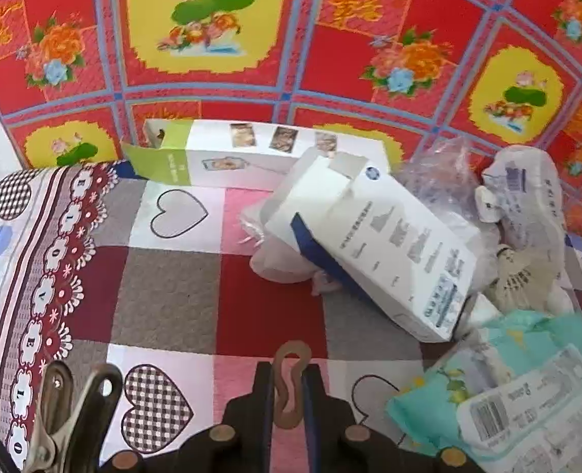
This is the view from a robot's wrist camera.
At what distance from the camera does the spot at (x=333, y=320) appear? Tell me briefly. Close to 21.0 cm.
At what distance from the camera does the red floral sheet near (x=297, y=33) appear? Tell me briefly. Close to 20.2 cm.
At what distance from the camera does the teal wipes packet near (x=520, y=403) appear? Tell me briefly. Close to 14.1 cm.
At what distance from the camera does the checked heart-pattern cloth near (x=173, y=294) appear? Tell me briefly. Close to 20.3 cm.
